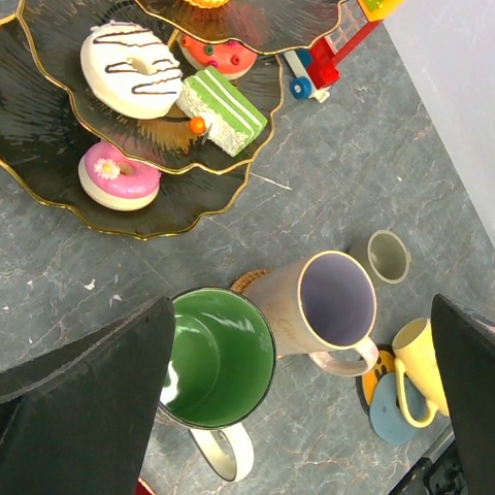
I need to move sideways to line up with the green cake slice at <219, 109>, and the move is 0.06 metres left.
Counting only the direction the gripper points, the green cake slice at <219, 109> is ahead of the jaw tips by 0.22 metres.
